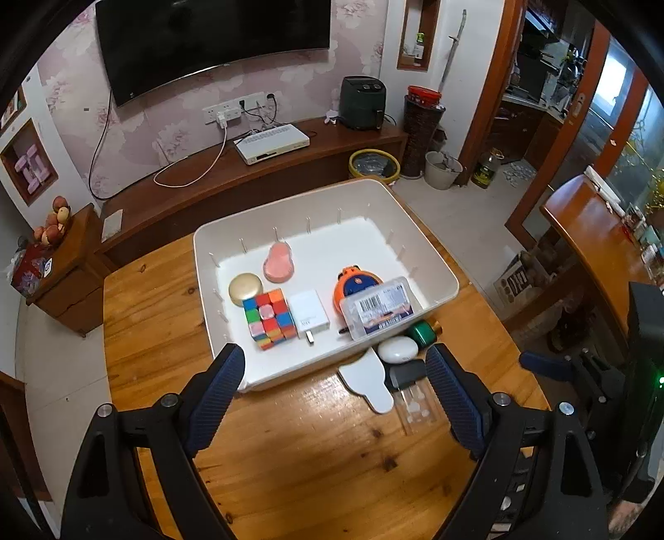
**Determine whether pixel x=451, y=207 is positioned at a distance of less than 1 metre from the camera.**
No

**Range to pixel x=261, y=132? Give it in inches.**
44.2 inches

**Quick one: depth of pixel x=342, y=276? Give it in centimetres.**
36.8 centimetres

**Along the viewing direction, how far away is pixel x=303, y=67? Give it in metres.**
1.010 metres

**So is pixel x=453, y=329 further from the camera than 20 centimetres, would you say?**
Yes

